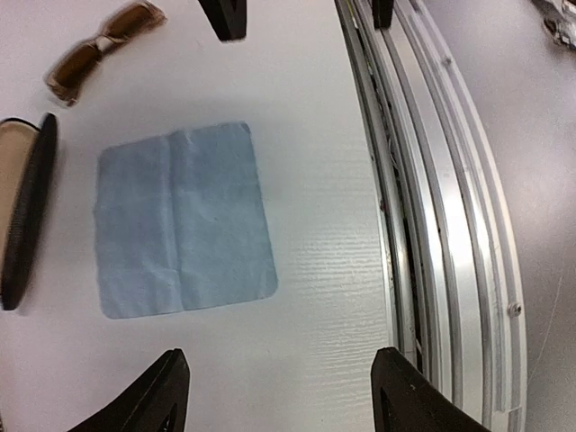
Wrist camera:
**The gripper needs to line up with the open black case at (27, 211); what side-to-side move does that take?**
18.7cm to the left, roughly.

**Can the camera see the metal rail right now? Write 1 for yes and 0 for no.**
1

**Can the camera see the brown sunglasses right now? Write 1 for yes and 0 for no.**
1

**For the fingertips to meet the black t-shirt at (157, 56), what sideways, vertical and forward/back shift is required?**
The camera can't see the black t-shirt from here.

